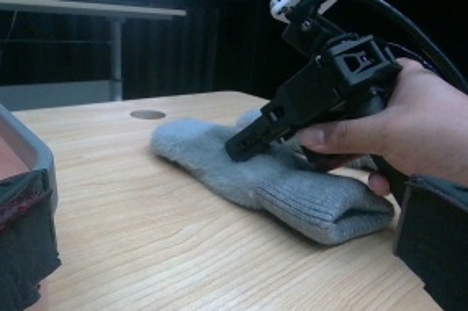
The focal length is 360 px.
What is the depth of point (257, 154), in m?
0.294
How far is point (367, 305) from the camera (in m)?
0.187
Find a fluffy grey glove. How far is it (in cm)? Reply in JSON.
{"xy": [324, 203], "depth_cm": 22.3}
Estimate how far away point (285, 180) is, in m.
0.254
